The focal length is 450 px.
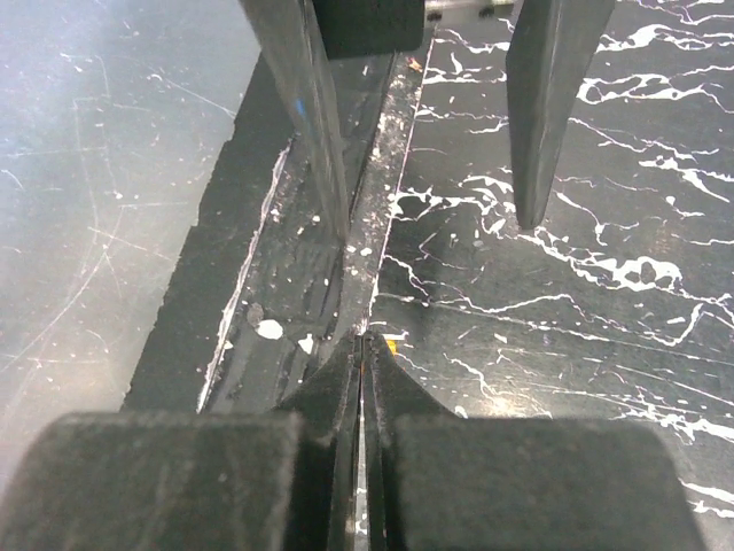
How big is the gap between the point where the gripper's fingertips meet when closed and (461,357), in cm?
16.3

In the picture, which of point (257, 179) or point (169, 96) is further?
point (169, 96)

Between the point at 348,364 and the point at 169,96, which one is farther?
the point at 169,96

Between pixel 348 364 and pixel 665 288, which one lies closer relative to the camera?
pixel 348 364

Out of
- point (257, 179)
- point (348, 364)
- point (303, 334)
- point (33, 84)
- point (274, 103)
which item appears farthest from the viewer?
point (33, 84)

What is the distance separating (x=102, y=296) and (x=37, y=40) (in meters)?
0.303

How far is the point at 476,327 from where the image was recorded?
0.992ft

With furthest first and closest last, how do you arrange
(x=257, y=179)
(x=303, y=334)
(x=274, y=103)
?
(x=274, y=103)
(x=257, y=179)
(x=303, y=334)

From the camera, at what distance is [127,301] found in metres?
0.331

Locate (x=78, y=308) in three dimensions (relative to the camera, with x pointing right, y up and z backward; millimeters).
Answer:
(-216, -21, -333)

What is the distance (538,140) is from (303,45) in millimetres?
77

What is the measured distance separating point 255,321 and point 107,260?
0.439ft

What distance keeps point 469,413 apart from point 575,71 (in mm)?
211

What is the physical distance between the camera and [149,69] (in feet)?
1.359

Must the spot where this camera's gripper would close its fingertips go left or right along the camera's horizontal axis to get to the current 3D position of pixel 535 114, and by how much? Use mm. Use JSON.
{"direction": "right", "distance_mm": 53}

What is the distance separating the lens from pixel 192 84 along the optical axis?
0.402 meters

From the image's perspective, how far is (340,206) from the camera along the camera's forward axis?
0.155 m

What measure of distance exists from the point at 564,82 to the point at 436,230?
20.1 centimetres

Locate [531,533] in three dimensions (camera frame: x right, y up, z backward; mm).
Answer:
(10, -16, -28)

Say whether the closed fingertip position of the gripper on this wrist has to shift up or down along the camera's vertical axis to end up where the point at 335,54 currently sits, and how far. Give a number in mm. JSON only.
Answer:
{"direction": "up", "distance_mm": 112}

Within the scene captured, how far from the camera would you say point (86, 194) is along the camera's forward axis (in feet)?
1.214

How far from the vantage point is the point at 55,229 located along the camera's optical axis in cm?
36.0

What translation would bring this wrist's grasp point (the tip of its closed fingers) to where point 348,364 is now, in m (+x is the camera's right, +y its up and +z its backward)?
(-0.003, -0.001, 0.040)

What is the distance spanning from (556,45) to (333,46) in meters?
0.090

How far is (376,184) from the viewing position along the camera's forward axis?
35.3 centimetres

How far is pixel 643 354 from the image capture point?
28.6 centimetres

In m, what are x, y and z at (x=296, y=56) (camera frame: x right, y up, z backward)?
(-0.021, 0.065, -0.130)
